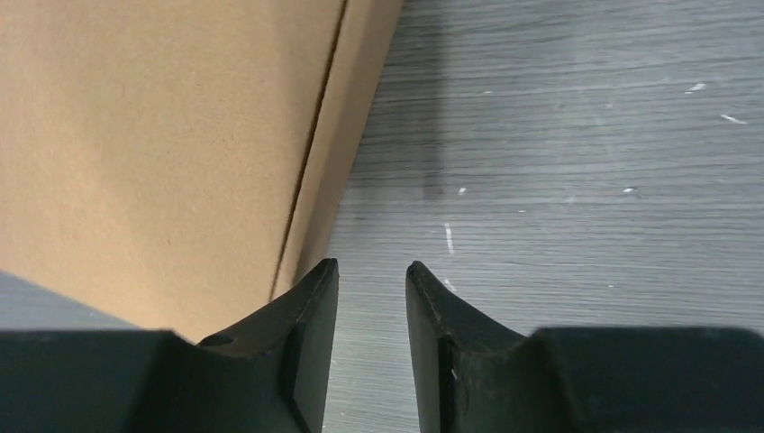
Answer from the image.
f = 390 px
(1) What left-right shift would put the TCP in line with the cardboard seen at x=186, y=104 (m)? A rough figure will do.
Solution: 0.06 meters left, more or less.
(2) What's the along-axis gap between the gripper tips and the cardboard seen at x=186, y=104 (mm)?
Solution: Still 34 millimeters.
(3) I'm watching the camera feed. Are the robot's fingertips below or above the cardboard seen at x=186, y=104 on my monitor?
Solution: The robot's fingertips appear below the cardboard seen at x=186, y=104 in the camera image.
